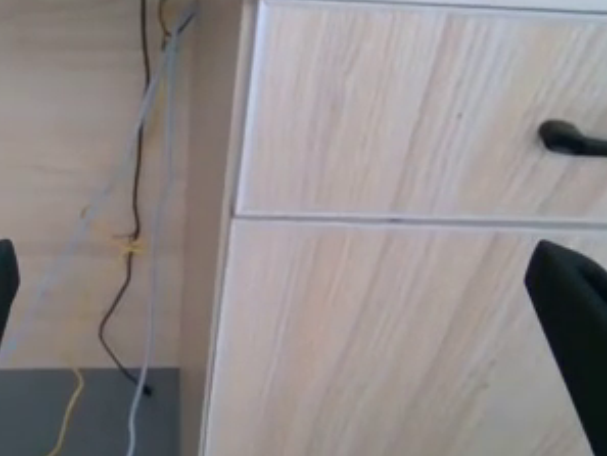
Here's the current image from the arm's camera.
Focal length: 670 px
direct distance point 76,166–the cupboard doors located at 395,418: 59.7 cm
the cupboard doors located at 395,418 camera depth: 55.1 cm
range to point 381,260: 42.2 cm
closer one (point 417,258, point 76,166): Point 417,258
range to point 62,240: 102.2 cm
est. distance point 62,240 to point 381,260: 73.0 cm
point 291,50 depth from viewpoint: 32.0 cm
